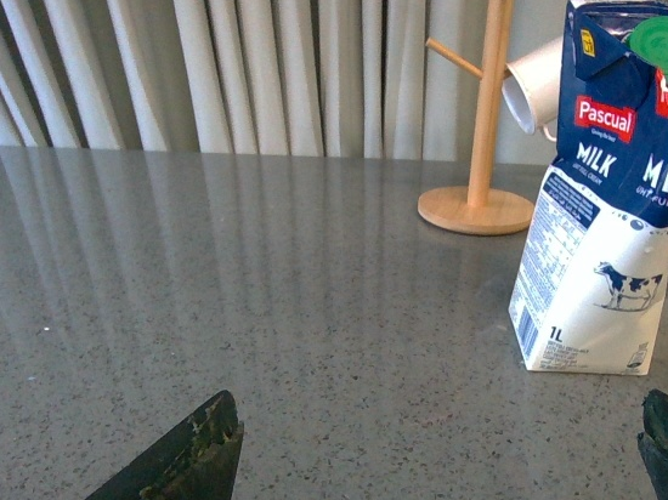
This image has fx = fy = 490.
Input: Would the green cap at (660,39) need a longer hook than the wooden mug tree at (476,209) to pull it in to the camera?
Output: No.
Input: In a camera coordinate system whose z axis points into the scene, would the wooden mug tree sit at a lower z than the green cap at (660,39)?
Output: No.
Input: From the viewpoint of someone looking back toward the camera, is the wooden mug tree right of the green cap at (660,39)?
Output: Yes.
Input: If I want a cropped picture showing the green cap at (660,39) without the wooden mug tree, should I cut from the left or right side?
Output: Left.
